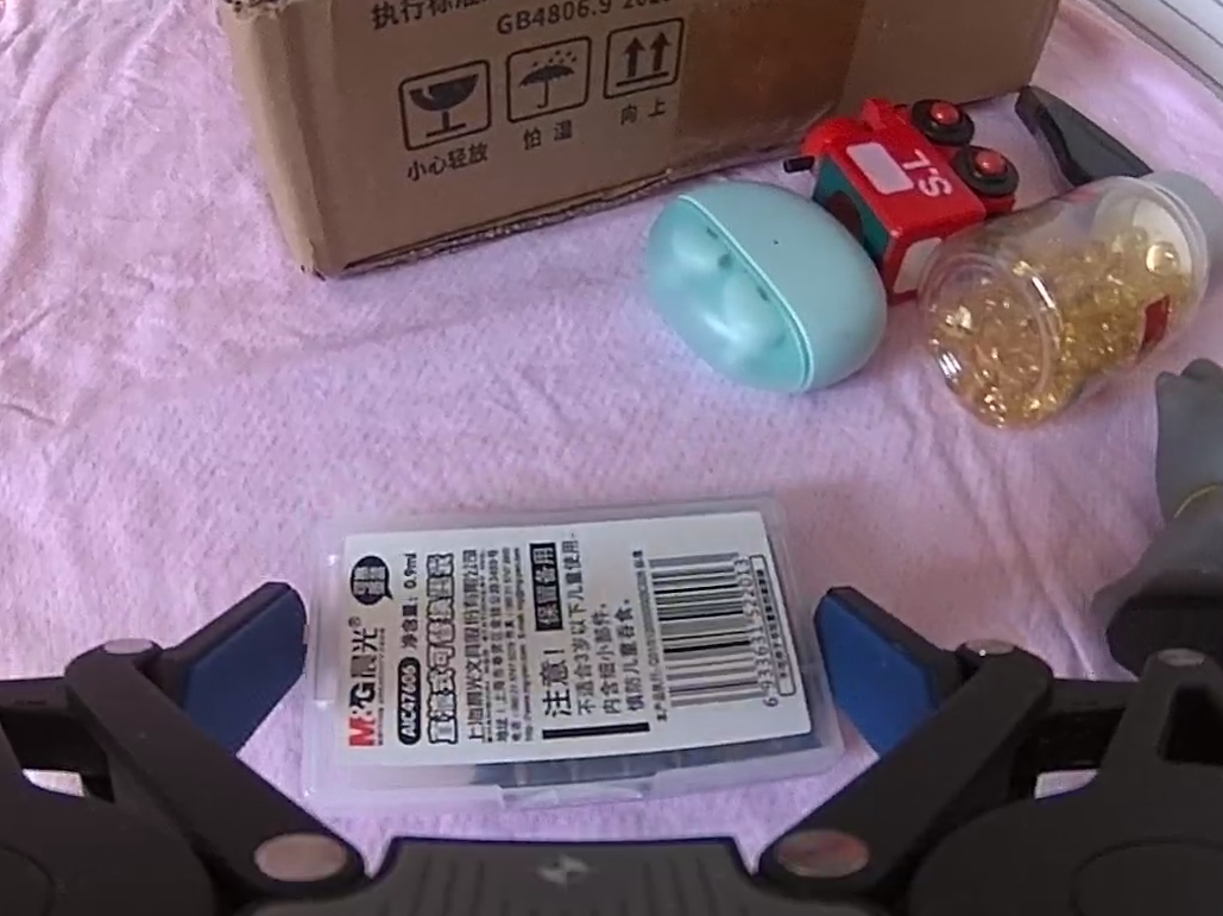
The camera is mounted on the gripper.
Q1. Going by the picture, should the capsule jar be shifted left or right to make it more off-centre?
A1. right

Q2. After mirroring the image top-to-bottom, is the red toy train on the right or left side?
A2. right

